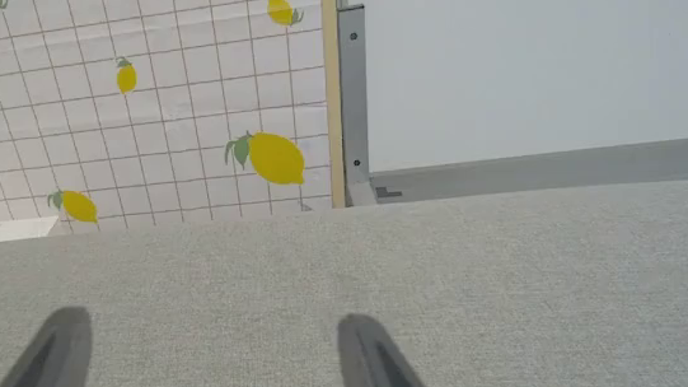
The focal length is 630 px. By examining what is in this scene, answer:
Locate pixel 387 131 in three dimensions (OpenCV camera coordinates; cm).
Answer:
(7.3, -10.8, 119.8)

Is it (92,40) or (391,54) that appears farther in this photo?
(391,54)

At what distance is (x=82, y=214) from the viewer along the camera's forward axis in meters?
1.00

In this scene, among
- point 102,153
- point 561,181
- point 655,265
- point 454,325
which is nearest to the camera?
point 454,325

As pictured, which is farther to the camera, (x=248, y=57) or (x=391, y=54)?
(x=391, y=54)

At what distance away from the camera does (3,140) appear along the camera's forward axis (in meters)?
0.94

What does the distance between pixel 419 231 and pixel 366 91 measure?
0.69 m

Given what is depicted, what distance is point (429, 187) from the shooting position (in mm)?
1243

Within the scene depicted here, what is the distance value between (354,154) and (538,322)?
76.5cm

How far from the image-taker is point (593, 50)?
3.846 ft

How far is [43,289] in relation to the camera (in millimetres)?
397

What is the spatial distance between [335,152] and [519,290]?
64.5cm

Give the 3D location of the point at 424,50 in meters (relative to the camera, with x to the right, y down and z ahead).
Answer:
(0.126, -0.234, 1.140)

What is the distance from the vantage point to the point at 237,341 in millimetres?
338

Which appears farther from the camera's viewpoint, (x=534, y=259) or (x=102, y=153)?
(x=102, y=153)

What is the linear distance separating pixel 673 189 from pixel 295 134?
0.57 meters

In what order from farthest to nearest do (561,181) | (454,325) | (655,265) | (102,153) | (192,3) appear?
1. (561,181)
2. (102,153)
3. (192,3)
4. (655,265)
5. (454,325)

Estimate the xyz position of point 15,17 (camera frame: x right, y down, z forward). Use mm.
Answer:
(-465, -260, 859)

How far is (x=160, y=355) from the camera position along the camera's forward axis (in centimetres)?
32.8

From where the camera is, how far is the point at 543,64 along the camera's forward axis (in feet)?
3.85

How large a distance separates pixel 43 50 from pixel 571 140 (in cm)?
90.7

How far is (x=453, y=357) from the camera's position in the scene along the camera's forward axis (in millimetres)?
325

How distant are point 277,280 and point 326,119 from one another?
0.61 meters
